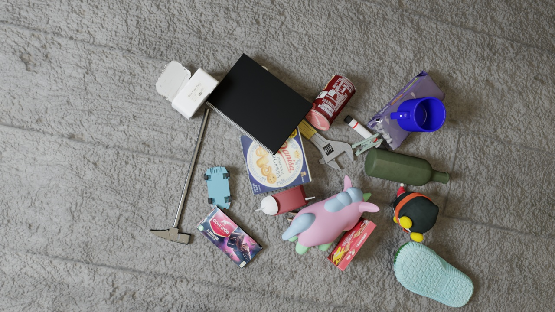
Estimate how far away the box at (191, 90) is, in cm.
90.3
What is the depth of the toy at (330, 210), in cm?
91.4
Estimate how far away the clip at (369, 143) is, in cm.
98.7
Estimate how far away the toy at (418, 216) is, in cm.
97.6
